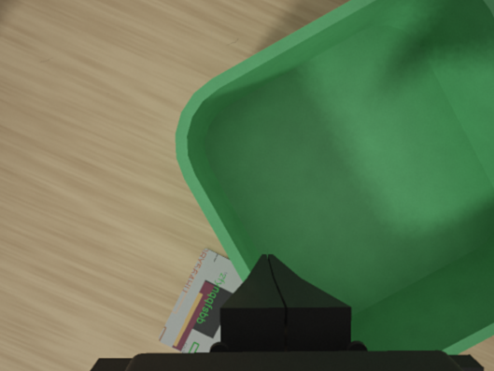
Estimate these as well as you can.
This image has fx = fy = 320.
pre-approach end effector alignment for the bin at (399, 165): 10.9 centimetres to the right and 4.6 centimetres up
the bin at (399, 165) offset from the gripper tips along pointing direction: 8.7 centimetres
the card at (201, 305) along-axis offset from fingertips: 8.9 centimetres
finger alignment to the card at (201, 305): 4.8 centimetres to the left and 6.6 centimetres down
